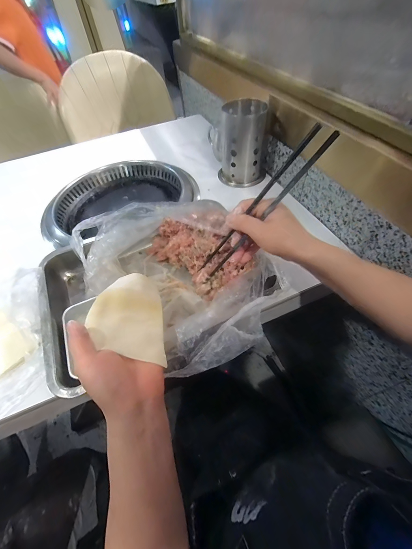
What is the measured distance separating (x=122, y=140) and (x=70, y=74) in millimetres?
366

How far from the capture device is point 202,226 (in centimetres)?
40.0

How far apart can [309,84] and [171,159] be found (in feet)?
1.255

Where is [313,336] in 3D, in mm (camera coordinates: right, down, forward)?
(436, 251, 978)

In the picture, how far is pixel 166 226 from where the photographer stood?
18.04 inches

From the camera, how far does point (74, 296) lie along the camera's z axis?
42.4 centimetres

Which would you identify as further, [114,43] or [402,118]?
[114,43]

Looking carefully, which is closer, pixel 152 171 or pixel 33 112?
pixel 152 171

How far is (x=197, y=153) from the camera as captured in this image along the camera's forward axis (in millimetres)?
688

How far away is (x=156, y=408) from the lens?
8.90 inches

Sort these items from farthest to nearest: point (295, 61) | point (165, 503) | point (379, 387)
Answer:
point (379, 387) → point (295, 61) → point (165, 503)

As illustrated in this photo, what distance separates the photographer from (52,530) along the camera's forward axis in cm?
44.4

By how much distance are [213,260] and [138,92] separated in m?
0.994

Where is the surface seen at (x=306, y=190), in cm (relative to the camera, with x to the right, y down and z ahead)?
(21.2, -17.6, 50.6)

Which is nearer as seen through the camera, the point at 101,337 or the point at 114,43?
the point at 101,337

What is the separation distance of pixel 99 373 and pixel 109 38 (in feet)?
8.832

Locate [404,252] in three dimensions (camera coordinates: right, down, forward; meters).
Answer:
(0.295, -0.033, 0.357)

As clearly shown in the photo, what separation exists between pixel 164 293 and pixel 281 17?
0.567m

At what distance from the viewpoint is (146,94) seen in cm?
101.1

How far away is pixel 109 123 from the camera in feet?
3.383

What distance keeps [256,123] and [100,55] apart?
2.631 feet

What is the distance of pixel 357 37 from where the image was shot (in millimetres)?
351

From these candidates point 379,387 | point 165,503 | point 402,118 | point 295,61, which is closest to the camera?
point 165,503
